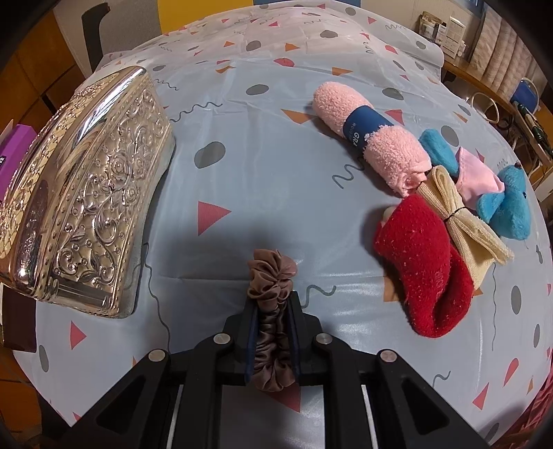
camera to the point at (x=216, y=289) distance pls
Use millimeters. 131 mm
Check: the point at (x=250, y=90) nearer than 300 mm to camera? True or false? True
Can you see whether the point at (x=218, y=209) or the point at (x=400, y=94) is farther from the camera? The point at (x=400, y=94)
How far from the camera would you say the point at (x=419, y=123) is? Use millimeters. 182 mm
